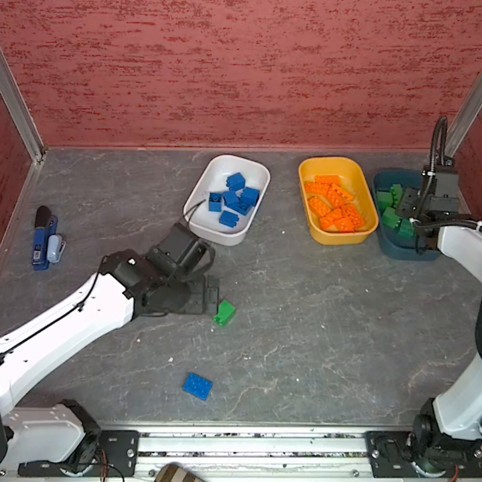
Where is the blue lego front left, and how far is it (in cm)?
(197, 385), 81.2 cm
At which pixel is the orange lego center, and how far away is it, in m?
(316, 202), 1.098 m
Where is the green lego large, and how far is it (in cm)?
(223, 311), 90.4 cm
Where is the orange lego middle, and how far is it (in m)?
(335, 223), 1.079 m
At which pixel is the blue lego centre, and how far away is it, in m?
(249, 197), 1.097 m
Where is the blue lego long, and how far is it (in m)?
(236, 180), 1.142 m
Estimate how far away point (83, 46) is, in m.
1.015
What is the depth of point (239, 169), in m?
1.134
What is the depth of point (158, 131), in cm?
122.6
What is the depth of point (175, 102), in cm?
113.6
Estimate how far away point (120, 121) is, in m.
1.194
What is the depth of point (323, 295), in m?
0.960
